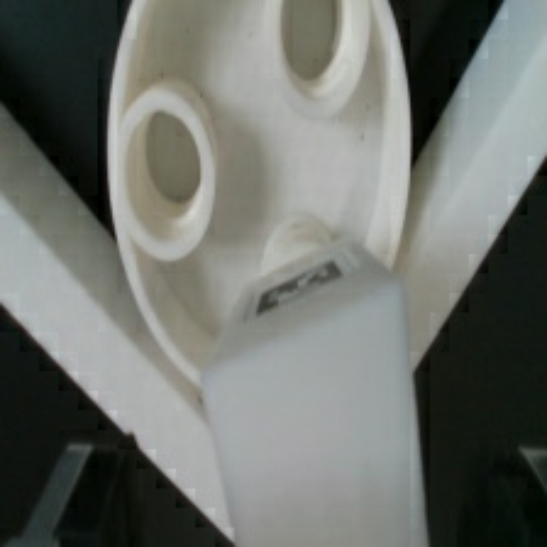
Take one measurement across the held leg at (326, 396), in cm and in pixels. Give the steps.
Real size ≈ 3.8 cm
Edges: (207, 406), (414, 390)
Apparent size = √((414 − 207)² + (406 − 390)²) = 208 px
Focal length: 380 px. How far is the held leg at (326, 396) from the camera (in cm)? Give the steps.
Depth = focal length × real size ÷ apparent size = 380 × 3.8 ÷ 208 = 6.9 cm
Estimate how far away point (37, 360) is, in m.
0.173
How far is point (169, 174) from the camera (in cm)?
15.7
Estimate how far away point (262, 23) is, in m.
0.145
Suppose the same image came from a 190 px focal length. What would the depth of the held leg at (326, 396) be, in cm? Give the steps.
Depth = focal length × real size ÷ apparent size = 190 × 3.8 ÷ 208 = 3.5 cm
